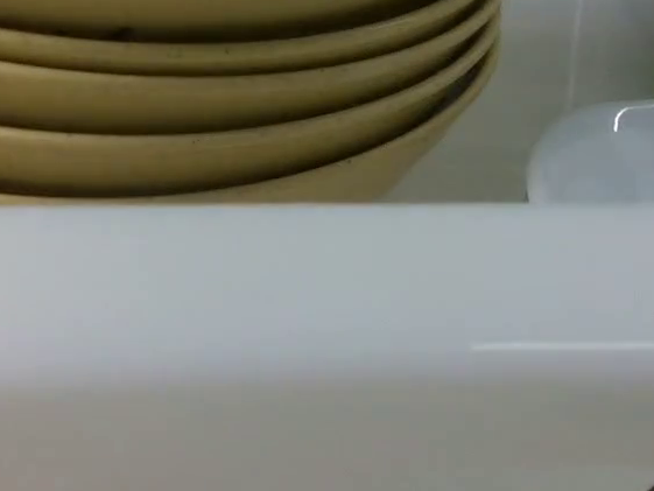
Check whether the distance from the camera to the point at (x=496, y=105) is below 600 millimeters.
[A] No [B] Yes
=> [B]
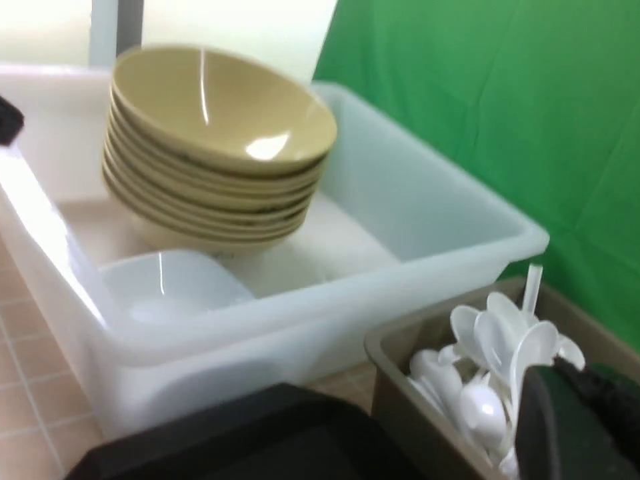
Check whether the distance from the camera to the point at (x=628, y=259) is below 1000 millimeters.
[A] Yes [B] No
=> [A]
